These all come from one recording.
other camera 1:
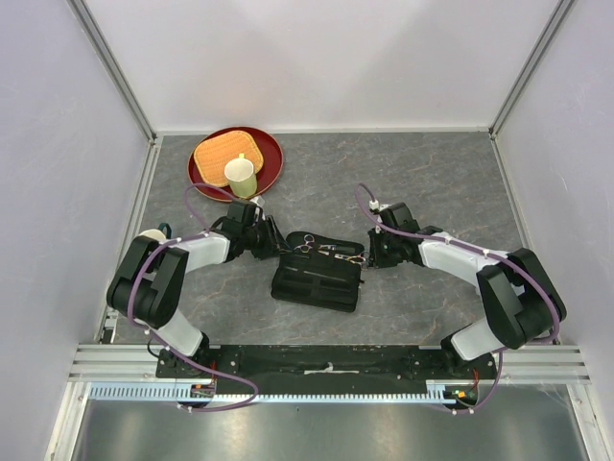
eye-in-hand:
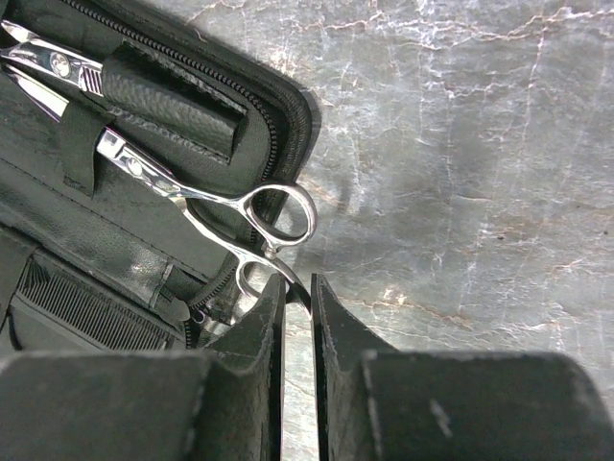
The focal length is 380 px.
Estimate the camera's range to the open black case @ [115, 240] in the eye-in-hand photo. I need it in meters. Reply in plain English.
It's roughly 0.170 metres from the lens.
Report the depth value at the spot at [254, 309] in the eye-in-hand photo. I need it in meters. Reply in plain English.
0.107 metres or so.
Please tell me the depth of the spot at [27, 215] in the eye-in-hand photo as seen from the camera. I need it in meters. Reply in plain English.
I'd say 0.178 metres.
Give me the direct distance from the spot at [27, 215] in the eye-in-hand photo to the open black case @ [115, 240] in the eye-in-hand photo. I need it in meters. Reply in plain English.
Just about 0.049 metres.
